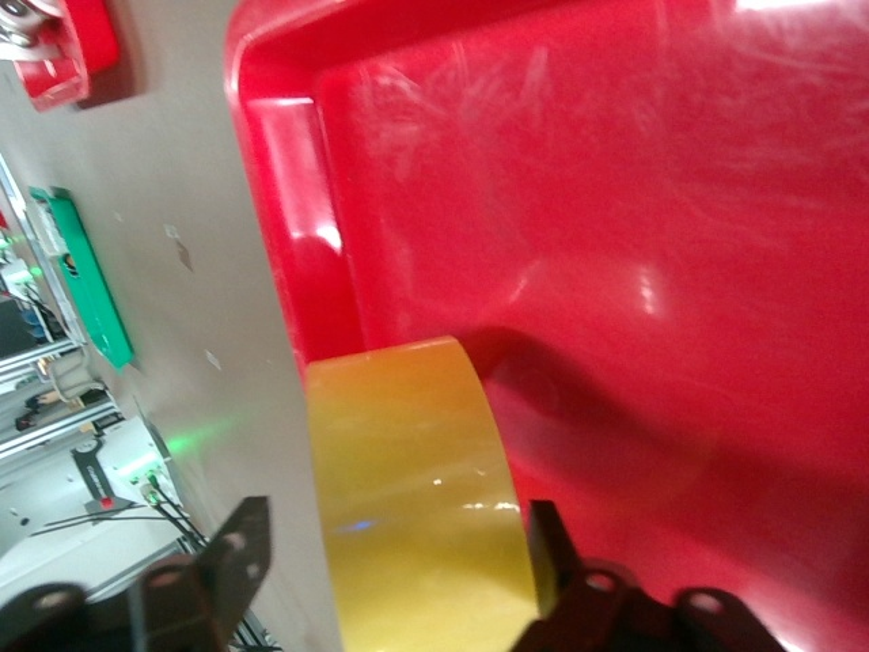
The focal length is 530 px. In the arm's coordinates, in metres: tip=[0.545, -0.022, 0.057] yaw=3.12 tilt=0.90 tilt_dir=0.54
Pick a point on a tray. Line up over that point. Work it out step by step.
Tray: at (611, 193)
Spot straight below the gripper: (523, 428)
Gap right in the image ~ 0.020 m
Gap up in the image ~ 0.094 m
Image right, in the arm's axes = (cos(yaw), sin(yaw)) = (cos(3.12), sin(3.12)) = (-1.000, 0.022)
Image up, in the arm's axes = (-sin(yaw), cos(yaw)) = (-0.022, -1.000)
Move = gap right * image right + gap up * image up = 0.020 * (-1.000, 0.022) + 0.094 * (-0.022, -1.000) = (-0.022, -0.094) m
Goal = tip + move = (0.545, -0.022) + (-0.022, -0.094) = (0.523, -0.116) m
Distance to move = sqrt((-0.022)**2 + (-0.094)**2) = 0.097 m
Lined up before the move (within 0.02 m)? 0.097 >= 0.02, so no
